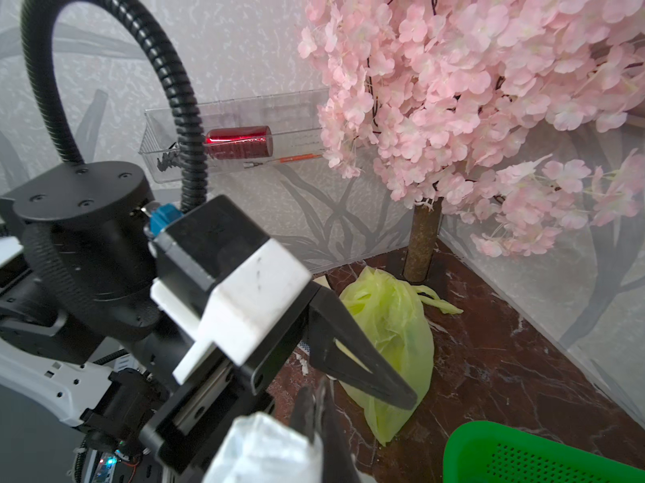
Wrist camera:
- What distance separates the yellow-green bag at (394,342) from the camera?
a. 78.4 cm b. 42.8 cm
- b. 42.8 cm
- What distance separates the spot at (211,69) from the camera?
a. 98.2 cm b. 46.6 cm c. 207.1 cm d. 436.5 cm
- b. 46.6 cm
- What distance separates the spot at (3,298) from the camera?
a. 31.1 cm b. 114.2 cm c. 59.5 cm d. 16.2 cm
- d. 16.2 cm
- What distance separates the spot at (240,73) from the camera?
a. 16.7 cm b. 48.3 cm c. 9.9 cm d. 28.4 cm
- b. 48.3 cm
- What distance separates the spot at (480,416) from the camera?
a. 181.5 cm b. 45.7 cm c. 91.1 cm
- b. 45.7 cm
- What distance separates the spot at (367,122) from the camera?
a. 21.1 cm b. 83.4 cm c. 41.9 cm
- c. 41.9 cm
